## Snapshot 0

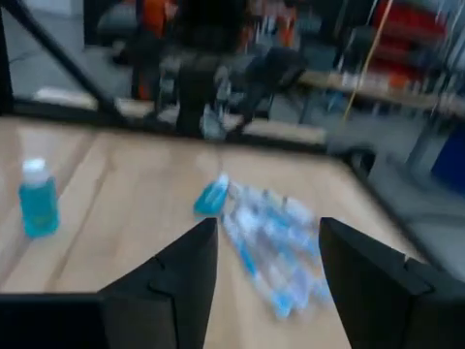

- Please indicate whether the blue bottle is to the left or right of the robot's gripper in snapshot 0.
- Left
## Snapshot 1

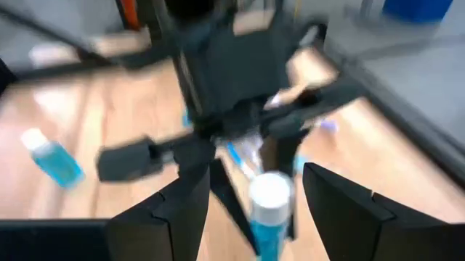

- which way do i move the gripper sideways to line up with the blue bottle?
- Left
